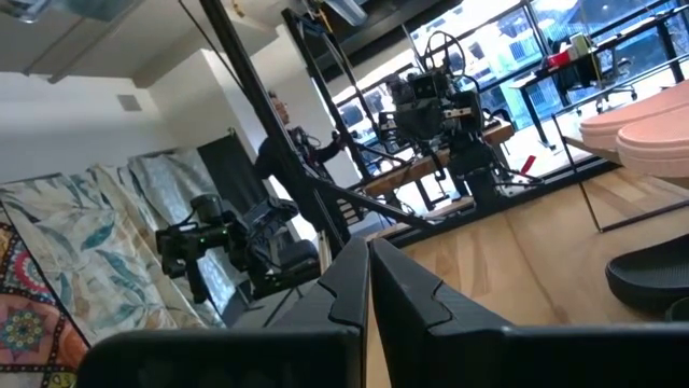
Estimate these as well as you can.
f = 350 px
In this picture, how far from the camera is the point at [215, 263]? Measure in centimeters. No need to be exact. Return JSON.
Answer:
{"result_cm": 326}
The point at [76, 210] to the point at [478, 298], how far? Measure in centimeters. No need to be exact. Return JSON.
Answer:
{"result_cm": 255}
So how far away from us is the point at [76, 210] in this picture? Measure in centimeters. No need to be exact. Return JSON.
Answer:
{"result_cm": 221}
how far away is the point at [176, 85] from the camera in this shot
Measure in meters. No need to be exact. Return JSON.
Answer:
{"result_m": 3.65}
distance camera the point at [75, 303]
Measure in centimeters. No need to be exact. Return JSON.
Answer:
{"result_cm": 196}
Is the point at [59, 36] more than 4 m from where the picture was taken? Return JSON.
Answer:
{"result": false}
